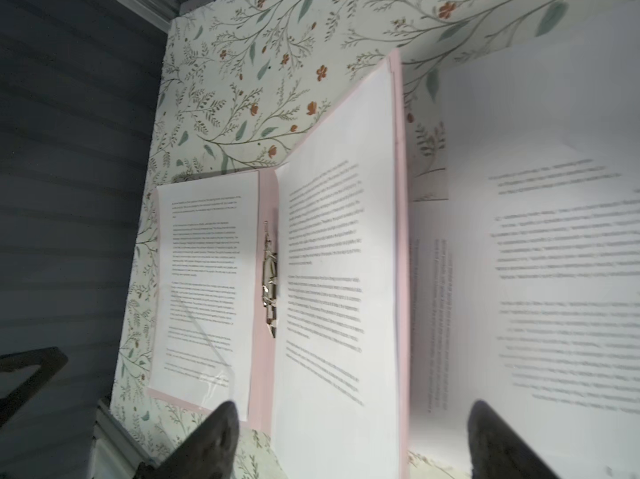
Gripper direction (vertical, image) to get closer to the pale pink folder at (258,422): down.
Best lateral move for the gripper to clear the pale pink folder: right.
